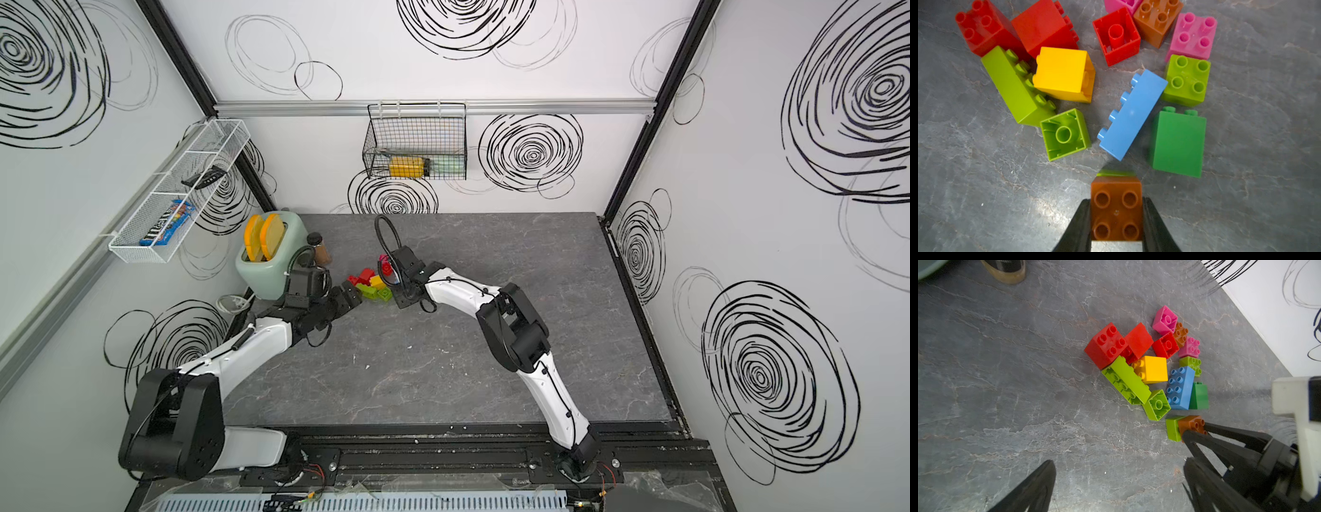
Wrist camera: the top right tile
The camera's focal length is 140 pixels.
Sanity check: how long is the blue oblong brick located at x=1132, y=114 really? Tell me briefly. 6.3cm, roughly.
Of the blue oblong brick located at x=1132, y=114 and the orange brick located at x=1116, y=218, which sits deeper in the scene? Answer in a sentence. That would be the blue oblong brick.
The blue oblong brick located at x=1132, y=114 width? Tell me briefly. About 1.9cm, judging by the image.
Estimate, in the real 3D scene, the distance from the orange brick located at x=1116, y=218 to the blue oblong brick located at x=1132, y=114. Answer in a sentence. They're about 6.2cm apart.
